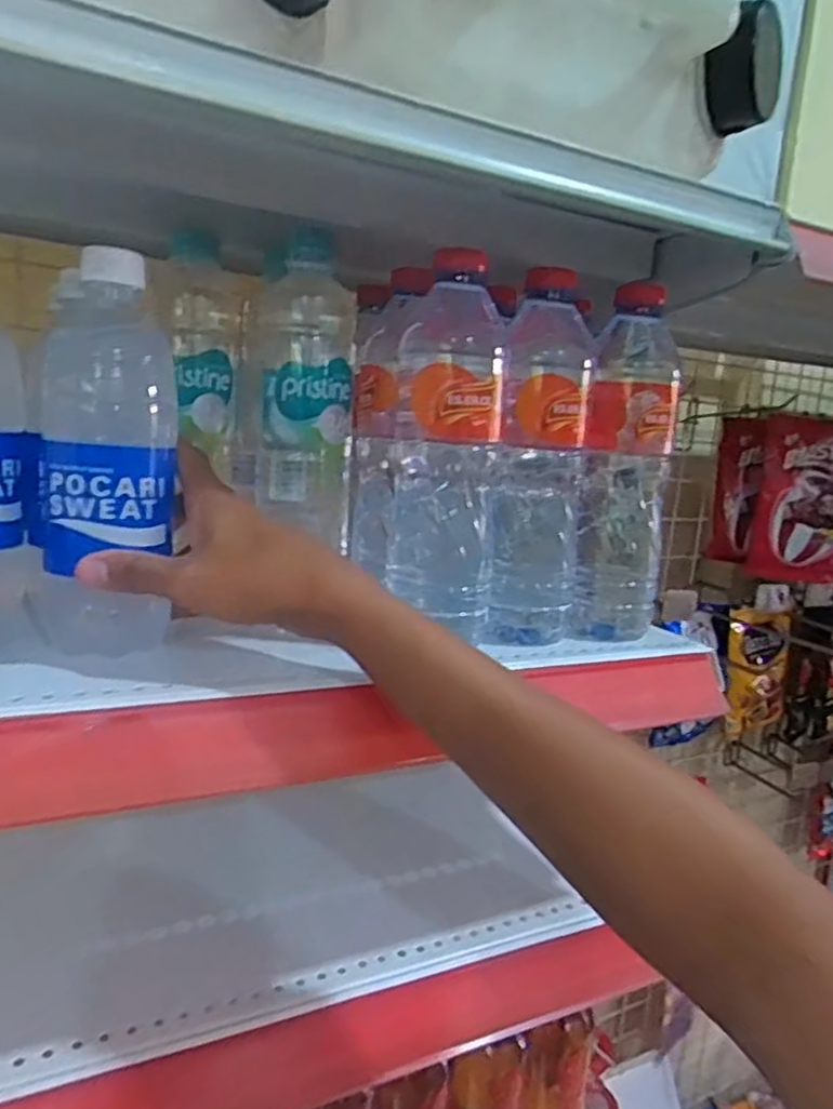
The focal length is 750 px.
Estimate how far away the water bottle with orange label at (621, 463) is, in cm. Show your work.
Edge pixels: (648, 282), (607, 642)
True size ~ 23.4 cm
Apparent size = sqrt((648 - 607)**2 + (642 - 282)**2) = 362 px
Depth = focal length * true size / apparent size = 750 * 23.4 / 362 = 48.5 cm
